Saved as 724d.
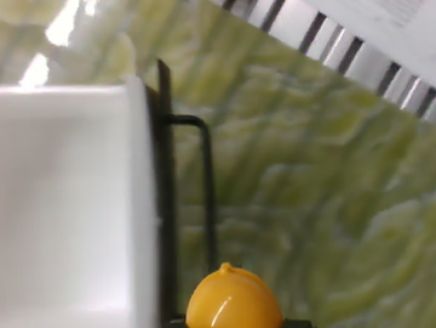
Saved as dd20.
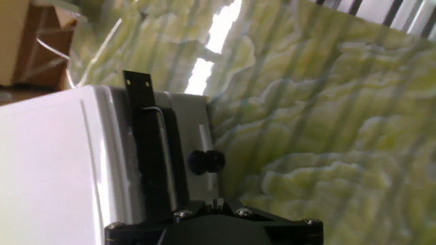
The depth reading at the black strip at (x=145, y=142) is 0.270 metres.
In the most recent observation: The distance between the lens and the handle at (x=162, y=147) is 0.280 metres.
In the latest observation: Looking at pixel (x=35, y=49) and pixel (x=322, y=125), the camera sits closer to pixel (x=322, y=125).
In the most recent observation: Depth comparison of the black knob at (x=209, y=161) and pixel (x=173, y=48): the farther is pixel (x=173, y=48).
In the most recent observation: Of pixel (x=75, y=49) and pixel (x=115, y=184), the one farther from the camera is pixel (x=75, y=49).
